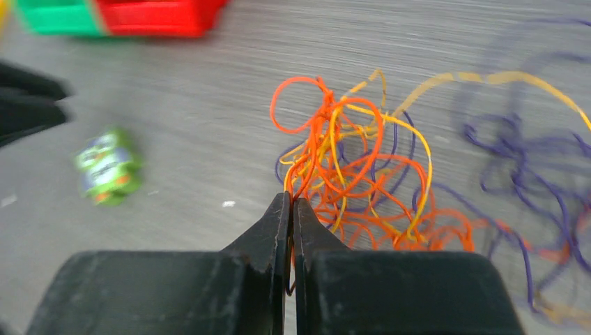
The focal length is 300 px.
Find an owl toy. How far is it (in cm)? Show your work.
Position in the image: (107, 162)
Edge pixels: (90, 140), (123, 199)
Apparent span = √((123 - 90)² + (199 - 140)²) = 68 px
Real span ≈ 6.8 cm
Distance from the camera = focal length · real span / apparent span = 300 · 6.8 / 68 = 30.0 cm
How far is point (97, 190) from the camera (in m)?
0.27
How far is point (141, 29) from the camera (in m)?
0.30
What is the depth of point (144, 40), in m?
0.33
